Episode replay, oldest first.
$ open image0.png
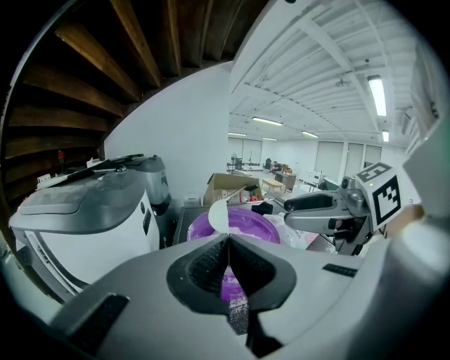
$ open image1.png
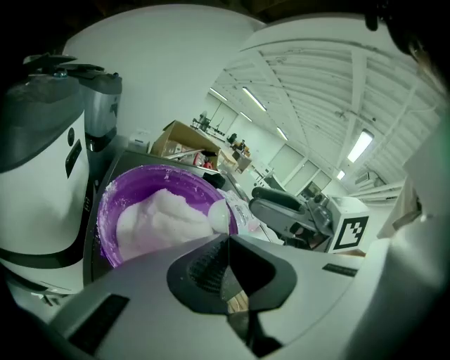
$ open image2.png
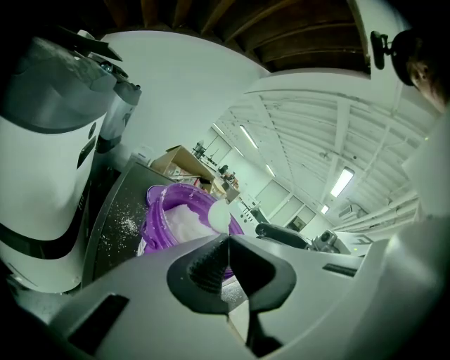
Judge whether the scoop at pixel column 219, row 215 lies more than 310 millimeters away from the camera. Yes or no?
no
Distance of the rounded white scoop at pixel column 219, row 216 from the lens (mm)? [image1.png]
131
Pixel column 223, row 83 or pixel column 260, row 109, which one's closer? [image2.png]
pixel column 223, row 83
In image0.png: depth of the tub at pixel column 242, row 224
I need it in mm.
262
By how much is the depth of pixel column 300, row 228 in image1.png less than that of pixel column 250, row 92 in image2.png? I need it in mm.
1483
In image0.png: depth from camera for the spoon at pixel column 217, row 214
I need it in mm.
135
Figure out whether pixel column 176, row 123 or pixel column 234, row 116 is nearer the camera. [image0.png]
pixel column 176, row 123
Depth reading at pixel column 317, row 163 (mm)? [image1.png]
4139
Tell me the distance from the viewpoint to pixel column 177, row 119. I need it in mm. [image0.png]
1100
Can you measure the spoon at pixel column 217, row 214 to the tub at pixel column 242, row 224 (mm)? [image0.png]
153
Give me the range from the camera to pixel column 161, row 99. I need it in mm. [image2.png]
813
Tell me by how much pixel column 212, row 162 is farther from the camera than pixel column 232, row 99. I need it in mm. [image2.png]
3889
